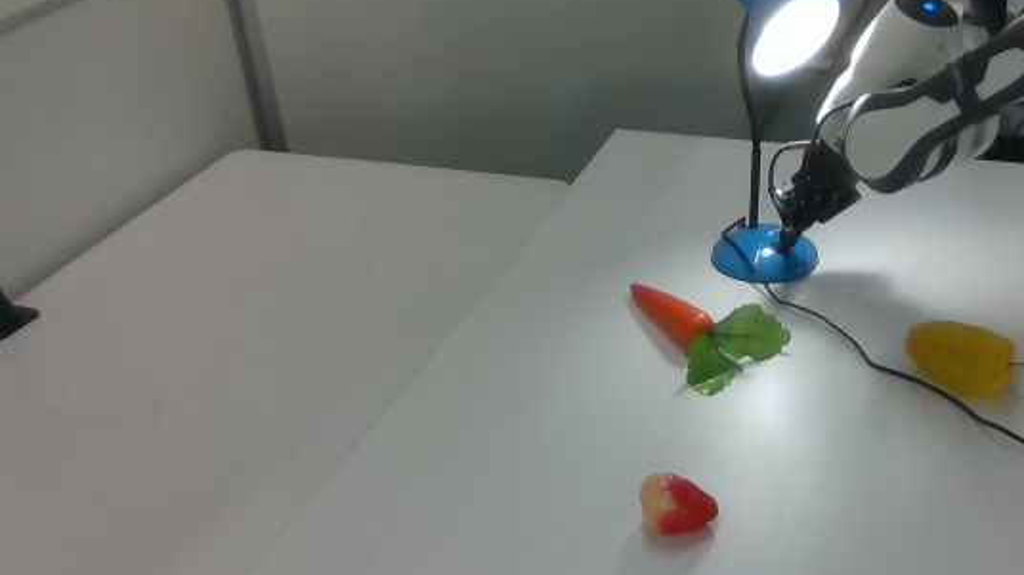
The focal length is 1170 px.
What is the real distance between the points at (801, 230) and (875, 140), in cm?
30.8
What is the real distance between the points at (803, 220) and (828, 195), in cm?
4.6
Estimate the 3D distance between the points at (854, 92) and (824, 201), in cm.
17.5
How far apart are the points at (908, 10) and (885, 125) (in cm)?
13.8
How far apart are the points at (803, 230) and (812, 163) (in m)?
0.12
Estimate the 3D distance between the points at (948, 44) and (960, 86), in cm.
13.0
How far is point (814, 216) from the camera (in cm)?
143.1
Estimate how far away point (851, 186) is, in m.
1.36
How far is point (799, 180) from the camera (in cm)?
137.1
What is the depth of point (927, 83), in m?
1.10
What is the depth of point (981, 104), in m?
1.07
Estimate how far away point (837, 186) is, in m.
1.35
